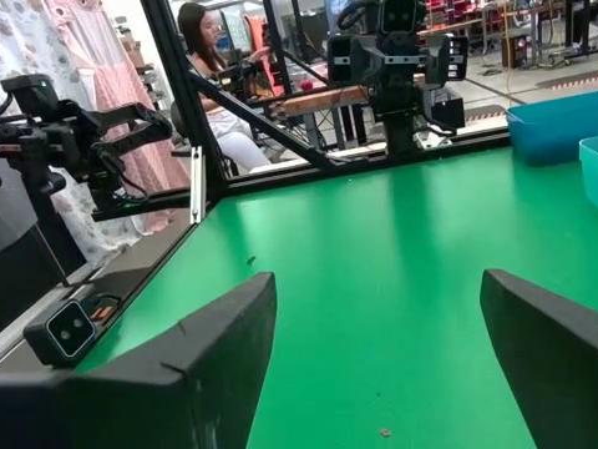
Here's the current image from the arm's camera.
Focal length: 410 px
Depth of the surface at <536, 402> from the viewer?
[a] 0.075 m
[b] 0.033 m
[c] 0.049 m
[d] 0.114 m
-> [a]
Guess how far the surface at <359, 75> is from the lens.
[a] 0.535 m
[b] 0.313 m
-> [a]
Who's farther from the camera here, the surface at <391, 200> or the surface at <232, 201>?
[a] the surface at <391, 200>
[b] the surface at <232, 201>
-> [b]
Is the surface at <99, 332> set back farther from the camera than the surface at <528, 145>?
[a] Yes
[b] No
-> [b]
From this vantage point, how far off is the surface at <18, 260>?
[a] 3.112 m
[b] 4.640 m
[c] 1.400 m
[d] 2.087 m
-> [a]
what's the real distance the surface at <391, 200> to the surface at <536, 402>
[a] 0.999 m
[b] 0.532 m
-> [b]
